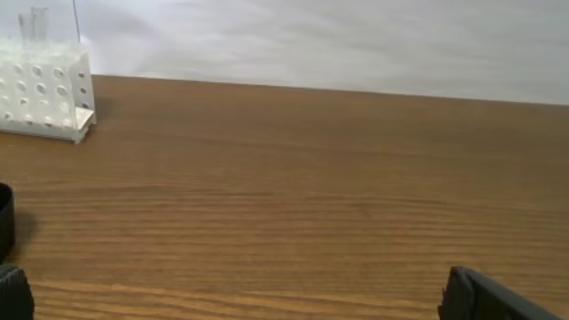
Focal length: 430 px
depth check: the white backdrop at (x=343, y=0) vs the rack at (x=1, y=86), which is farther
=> white backdrop
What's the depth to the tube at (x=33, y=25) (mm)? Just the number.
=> 419
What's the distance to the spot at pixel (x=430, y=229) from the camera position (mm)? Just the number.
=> 406
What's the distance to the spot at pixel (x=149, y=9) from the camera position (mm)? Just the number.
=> 564
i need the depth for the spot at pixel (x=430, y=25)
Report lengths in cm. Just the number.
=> 61.8
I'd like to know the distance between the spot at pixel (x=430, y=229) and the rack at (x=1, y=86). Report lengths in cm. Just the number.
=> 44.5
